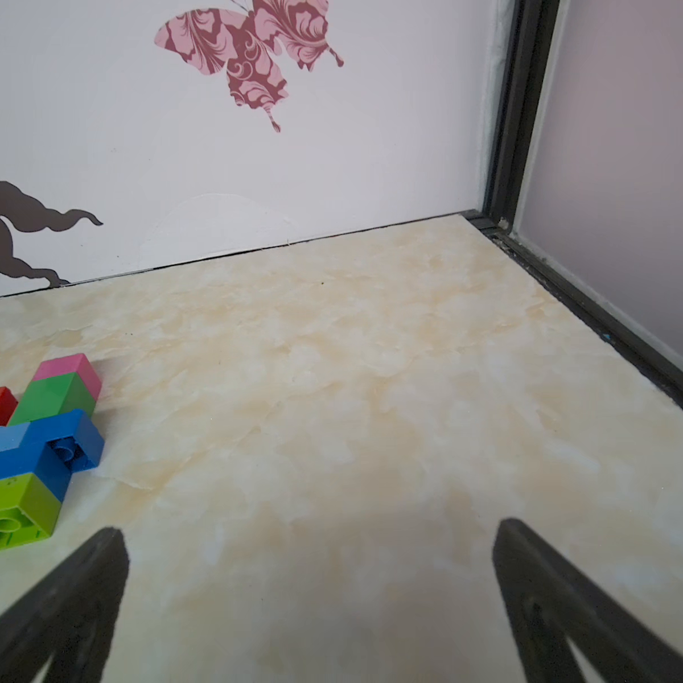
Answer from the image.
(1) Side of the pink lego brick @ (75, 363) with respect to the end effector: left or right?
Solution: left
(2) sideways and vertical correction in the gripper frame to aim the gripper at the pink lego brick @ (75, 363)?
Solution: 173 mm left, then 58 mm down
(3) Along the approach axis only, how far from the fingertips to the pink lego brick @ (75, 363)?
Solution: 175 mm
